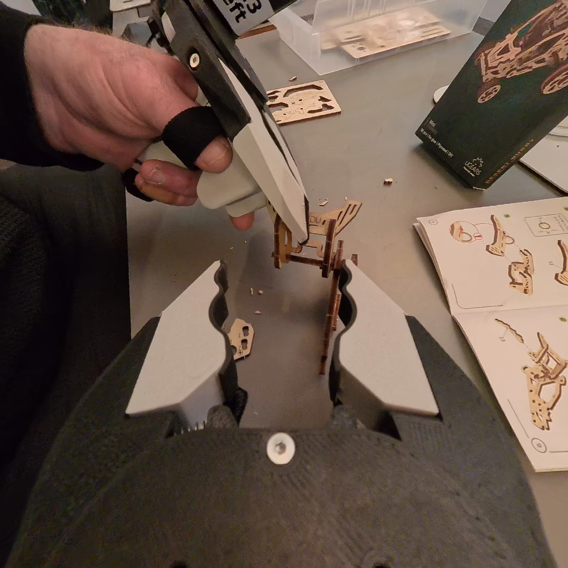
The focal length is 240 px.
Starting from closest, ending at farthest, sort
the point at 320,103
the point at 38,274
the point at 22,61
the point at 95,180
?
the point at 22,61
the point at 38,274
the point at 95,180
the point at 320,103

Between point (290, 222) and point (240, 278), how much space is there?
0.088 m

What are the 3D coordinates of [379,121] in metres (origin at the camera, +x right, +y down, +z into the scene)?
(0.118, -0.201, 0.294)

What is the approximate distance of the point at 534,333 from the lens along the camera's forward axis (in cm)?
15.5

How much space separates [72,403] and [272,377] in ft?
0.468

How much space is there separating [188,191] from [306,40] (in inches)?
13.04

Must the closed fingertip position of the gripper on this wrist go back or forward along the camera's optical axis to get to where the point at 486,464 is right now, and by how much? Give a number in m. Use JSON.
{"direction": "back", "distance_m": 0.102}

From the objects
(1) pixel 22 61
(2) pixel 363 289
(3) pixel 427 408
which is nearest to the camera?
(3) pixel 427 408

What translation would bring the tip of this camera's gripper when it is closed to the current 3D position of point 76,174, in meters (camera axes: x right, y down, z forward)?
(-0.256, -0.119, 0.141)

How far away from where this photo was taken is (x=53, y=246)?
238mm

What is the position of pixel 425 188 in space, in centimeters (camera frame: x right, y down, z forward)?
(13.9, -9.4, 23.4)

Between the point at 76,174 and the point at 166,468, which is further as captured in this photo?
the point at 76,174

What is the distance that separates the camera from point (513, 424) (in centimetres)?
13.0

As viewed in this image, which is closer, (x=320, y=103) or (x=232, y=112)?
(x=232, y=112)

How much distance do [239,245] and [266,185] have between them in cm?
10.0

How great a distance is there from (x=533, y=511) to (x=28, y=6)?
4963mm

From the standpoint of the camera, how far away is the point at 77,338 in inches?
7.46

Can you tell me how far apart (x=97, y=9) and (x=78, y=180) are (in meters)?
2.142

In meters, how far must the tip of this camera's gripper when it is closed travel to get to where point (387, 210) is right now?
0.133

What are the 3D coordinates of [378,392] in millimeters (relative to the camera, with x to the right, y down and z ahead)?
(26, 29, 64)

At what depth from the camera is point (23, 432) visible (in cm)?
15.5

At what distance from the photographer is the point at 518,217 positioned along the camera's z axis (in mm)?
190

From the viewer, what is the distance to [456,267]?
0.592 feet

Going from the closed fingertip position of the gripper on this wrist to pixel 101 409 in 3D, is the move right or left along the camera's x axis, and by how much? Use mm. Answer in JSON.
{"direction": "left", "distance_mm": 46}

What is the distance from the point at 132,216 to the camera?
0.831 feet

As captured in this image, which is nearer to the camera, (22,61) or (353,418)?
(353,418)

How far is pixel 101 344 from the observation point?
0.187 metres
